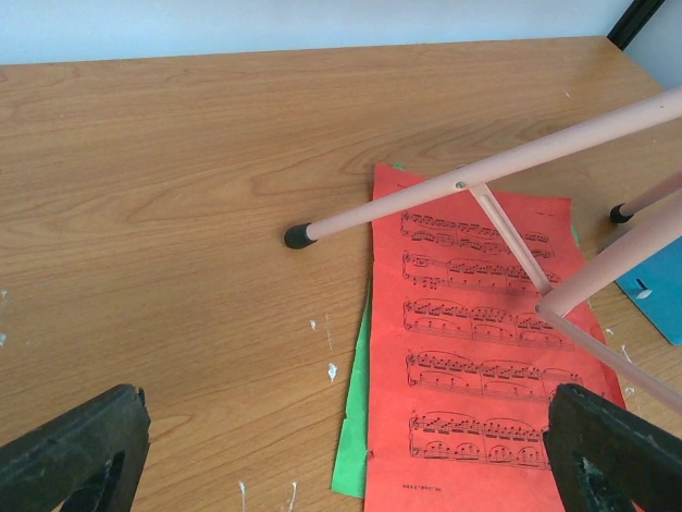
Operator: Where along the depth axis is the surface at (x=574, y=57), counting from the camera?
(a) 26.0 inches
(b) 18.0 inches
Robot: (a) 26.0 inches
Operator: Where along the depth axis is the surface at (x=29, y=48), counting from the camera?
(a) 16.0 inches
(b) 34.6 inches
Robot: (a) 16.0 inches
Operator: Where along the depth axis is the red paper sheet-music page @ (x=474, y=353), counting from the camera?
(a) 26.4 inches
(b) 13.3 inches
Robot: (b) 13.3 inches
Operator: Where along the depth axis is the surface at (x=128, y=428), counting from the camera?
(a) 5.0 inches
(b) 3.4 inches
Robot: (b) 3.4 inches
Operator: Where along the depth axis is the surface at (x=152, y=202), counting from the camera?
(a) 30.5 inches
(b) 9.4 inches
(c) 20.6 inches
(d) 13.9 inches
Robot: (d) 13.9 inches
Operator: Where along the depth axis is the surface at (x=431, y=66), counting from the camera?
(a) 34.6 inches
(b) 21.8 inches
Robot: (b) 21.8 inches
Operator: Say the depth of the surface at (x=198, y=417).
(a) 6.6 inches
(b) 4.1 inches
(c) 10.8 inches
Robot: (c) 10.8 inches
